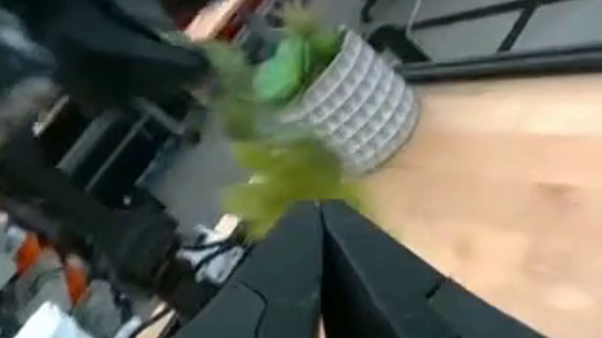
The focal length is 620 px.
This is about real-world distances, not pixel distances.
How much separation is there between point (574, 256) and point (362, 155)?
28.9 centimetres

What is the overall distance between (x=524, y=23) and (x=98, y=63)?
2259 mm

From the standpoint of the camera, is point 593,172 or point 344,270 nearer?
point 344,270

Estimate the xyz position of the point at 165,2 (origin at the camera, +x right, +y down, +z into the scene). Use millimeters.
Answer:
(-71, -86, 311)

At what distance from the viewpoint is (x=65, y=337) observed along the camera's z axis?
2243mm

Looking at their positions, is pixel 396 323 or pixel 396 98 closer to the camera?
pixel 396 323

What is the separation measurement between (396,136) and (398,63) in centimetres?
16.8

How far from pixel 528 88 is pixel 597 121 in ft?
0.330

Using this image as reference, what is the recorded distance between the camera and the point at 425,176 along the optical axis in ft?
2.065

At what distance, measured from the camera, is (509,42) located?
7.538 ft

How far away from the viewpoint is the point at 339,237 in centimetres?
8.8

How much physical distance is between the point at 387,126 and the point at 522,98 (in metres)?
0.148

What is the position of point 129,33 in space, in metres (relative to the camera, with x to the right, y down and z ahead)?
(-0.085, -0.067, 0.294)

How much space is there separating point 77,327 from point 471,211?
2180 mm

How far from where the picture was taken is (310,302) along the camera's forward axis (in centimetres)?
6.9

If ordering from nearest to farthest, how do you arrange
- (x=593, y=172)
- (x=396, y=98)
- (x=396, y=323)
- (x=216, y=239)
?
(x=396, y=323), (x=593, y=172), (x=396, y=98), (x=216, y=239)

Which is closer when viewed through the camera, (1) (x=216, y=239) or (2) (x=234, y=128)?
(2) (x=234, y=128)

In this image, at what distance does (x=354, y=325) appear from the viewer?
8.1 centimetres

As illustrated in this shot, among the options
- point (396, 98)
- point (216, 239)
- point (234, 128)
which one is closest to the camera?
point (234, 128)

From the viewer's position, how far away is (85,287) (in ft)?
10.283

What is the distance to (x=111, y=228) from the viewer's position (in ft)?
2.304

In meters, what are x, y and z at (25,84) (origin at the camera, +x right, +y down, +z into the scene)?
(-0.139, -0.042, 0.300)

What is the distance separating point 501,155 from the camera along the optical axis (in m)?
0.562
